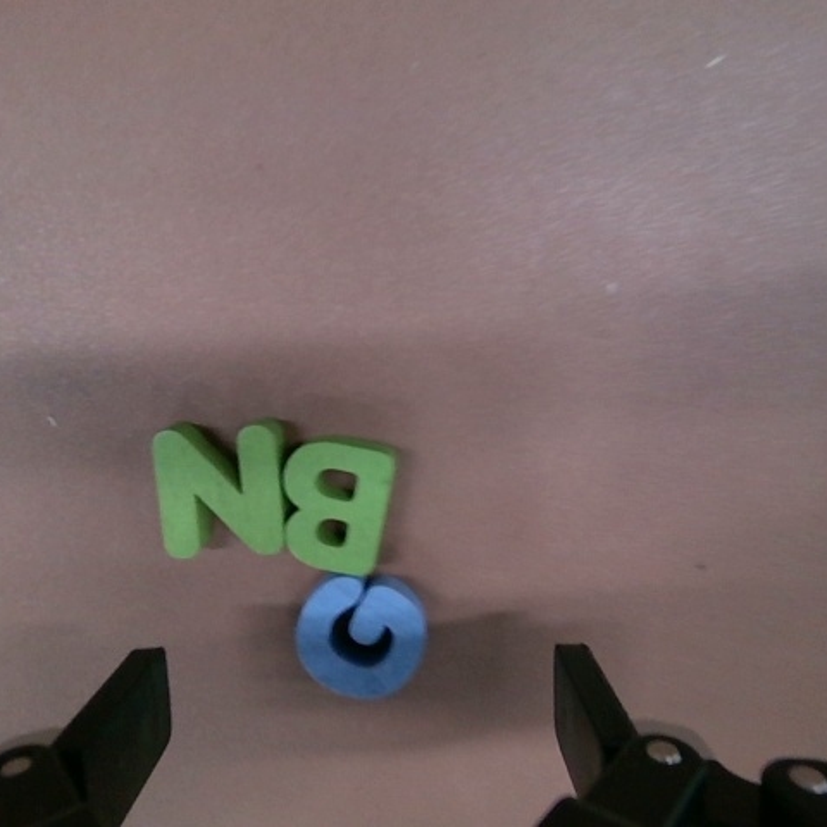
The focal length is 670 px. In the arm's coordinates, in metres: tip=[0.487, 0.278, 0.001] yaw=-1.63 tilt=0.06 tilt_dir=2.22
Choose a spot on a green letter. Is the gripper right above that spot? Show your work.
Green letter: at (350, 552)
Where the gripper would land: (361, 658)
Gap right in the picture ≈ -0.002 m
Gap up in the picture ≈ 0.028 m
Picture right, in the arm's axes = (cos(yaw), sin(yaw)) = (cos(-1.63), sin(-1.63)) = (-0.059, -0.998)
Picture up, in the arm's axes = (-sin(yaw), cos(yaw)) = (0.998, -0.059)
Move = gap right × picture right + gap up × picture up = -0.002 × (-0.059, -0.998) + 0.028 × (0.998, -0.059) = (0.028, 0.000) m
New position = tip + move = (0.487, 0.278) + (0.028, 0.000) = (0.515, 0.278) m
Length of the move = √(0.028² + 0.000²) = 0.028 m
Lined up (within 0.02 m)? 0.028 ≥ 0.02, so no
